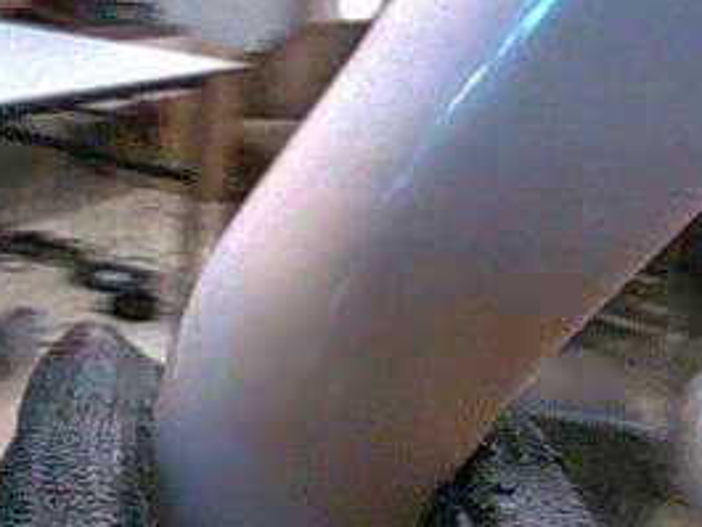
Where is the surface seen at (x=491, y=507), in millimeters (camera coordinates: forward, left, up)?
(72, -9, -16)

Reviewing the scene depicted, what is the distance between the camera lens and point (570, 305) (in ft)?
0.235

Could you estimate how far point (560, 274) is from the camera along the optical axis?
7.0 centimetres

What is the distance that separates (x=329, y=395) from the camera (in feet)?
0.228

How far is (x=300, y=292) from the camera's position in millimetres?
70

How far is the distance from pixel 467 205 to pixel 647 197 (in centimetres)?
1.1

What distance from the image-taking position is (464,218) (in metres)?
0.068

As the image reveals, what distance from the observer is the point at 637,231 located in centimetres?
7.1

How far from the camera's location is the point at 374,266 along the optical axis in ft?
0.224

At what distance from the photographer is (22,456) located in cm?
7.3

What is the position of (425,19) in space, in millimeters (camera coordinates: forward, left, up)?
(70, -4, 15)

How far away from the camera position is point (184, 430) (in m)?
0.074

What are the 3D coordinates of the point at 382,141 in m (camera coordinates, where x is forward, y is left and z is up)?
(0.069, -0.002, 0.008)

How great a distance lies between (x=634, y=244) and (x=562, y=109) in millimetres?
10
